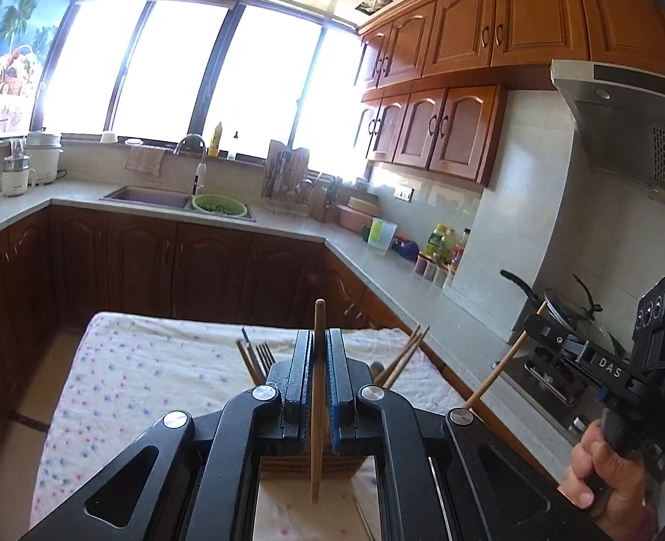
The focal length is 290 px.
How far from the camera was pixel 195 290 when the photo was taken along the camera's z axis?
1288mm

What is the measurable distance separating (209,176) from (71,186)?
33.96 inches

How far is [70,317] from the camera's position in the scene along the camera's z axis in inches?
41.28

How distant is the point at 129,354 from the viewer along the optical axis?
41.0 cm

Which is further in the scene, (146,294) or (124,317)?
(146,294)

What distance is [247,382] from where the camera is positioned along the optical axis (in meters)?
0.47

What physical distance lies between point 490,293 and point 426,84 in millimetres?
982

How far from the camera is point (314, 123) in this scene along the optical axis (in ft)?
6.16

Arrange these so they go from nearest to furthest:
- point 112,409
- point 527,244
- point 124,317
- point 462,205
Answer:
point 112,409
point 124,317
point 527,244
point 462,205

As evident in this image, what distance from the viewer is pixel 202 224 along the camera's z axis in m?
1.19

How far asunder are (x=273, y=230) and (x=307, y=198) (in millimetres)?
476

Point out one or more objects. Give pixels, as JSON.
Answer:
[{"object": "wooden holder", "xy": [305, 465]}, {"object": "upright chopstick", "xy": [316, 406]}]

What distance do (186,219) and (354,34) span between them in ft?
5.93

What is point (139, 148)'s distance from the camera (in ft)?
4.38

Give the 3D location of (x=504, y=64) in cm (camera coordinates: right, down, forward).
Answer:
(59.0, -67.6, 65.7)

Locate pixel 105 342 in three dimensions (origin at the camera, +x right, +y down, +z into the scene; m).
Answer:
(-0.419, 0.138, 0.405)

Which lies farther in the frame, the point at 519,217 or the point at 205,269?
the point at 205,269

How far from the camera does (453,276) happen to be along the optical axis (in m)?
1.10
